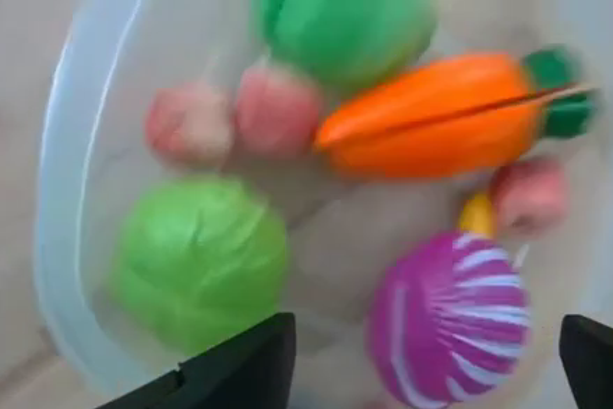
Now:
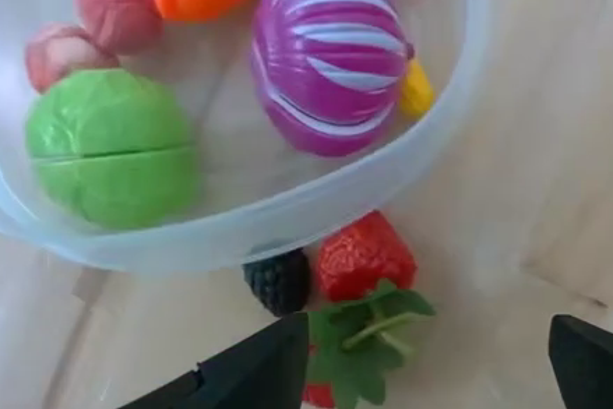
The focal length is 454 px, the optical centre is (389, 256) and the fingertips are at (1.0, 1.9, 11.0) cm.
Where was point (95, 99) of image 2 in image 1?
[240, 253]
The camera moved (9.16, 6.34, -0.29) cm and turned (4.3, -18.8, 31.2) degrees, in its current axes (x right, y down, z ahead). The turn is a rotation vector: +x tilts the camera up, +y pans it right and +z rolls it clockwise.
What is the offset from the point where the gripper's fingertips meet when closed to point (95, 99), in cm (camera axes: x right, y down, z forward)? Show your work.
In image 1: (240, 253)
Lens distortion: small
With the camera's turn undone = (240, 253) rotated by (-4.3, 18.8, -31.2) degrees = (415, 321)
Parallax in x = 415 - 95 = 320 px
Pixels from centre = 415 - 389 = 26 px
Depth = (focal length * move right - pixels from centre * move ahead) / parallax = (454 * 9.16 - 26 * (-0.29)) / 320 = (4158.64 - (-7.54)) / 320 = 4166.18 / 320 = 13.0 cm
Right of the camera = (x - centre x) * depth / focal length = (95 - 389) * 13.0 / 454 = -8.4 cm
Down from the camera = (y - centre y) * depth / focal length = (99 - 256) * 13.0 / 454 = -4.5 cm
From the fingertips = (right, down, depth) - fingertips = (-8.4, -4.5, 13.0) - (1.0, 1.9, 11.0) = (-9.4, -6.4, 2.0) cm
Would closing now pinch that exact spot? no
